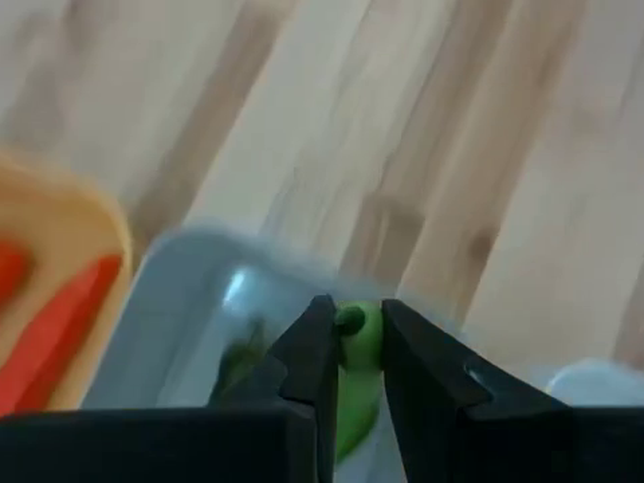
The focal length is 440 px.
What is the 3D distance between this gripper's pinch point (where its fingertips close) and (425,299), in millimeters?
156

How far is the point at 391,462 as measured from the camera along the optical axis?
233 millimetres

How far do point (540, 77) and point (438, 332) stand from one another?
262 mm

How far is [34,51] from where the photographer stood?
272mm

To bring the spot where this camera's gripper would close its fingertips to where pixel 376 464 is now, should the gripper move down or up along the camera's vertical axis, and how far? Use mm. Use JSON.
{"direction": "down", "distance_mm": 100}

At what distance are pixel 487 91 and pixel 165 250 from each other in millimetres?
221

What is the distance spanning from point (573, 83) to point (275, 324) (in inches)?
9.60

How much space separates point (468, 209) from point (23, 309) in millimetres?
265

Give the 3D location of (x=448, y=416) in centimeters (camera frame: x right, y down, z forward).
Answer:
(1.8, 2.5, 6.1)

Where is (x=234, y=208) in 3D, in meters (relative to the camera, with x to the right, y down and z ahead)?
(-0.053, -0.020, 0.261)

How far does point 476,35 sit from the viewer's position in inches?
11.22

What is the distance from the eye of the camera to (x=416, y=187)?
0.267 meters

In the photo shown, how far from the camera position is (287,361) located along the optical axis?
0.237 feet

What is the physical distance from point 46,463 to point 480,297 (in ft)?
0.823

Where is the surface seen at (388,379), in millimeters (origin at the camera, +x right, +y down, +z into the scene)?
(14, 30, 93)

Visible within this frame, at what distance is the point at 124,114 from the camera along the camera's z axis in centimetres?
26.8

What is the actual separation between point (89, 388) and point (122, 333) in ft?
0.076

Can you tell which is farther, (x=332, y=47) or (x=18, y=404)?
(x=332, y=47)

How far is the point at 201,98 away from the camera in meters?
0.271

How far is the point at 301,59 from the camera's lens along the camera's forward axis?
278mm

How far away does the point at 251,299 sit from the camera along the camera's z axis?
0.250 meters

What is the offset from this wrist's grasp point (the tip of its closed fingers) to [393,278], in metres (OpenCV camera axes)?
(0.033, 0.002, 0.148)

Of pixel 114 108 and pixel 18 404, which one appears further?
pixel 114 108

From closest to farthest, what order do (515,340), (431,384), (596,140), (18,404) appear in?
(431,384), (18,404), (515,340), (596,140)

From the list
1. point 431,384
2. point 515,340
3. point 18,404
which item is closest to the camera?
point 431,384

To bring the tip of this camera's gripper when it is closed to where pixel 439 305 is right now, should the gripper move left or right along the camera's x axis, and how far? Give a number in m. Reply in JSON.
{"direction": "right", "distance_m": 0.060}

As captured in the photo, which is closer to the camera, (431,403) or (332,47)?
(431,403)
